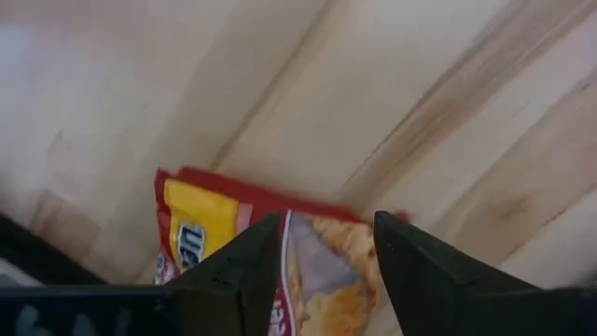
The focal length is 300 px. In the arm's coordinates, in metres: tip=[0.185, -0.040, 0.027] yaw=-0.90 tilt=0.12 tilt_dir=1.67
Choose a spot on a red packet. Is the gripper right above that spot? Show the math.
Red packet: at (317, 252)
Going straight down, the gripper lands at: (330, 184)
Gap right in the image ≈ -0.005 m
Gap up in the image ≈ -0.023 m
Image right, in the arm's axes = (cos(yaw), sin(yaw)) = (cos(-0.90), sin(-0.90)) = (0.622, -0.783)
Image up, in the arm's axes = (-sin(yaw), cos(yaw)) = (0.783, 0.622)
Move = gap right × image right + gap up × image up = -0.005 × (0.622, -0.783) + (-0.023) × (0.783, 0.622) = (-0.021, -0.010) m
Target = tip + move = (0.185, -0.040) + (-0.021, -0.010) = (0.164, -0.050) m
Length of the move = √((-0.021)² + (-0.010)²) = 0.023 m
Lined up (within 0.02 m)? 0.023 ≥ 0.02, so no
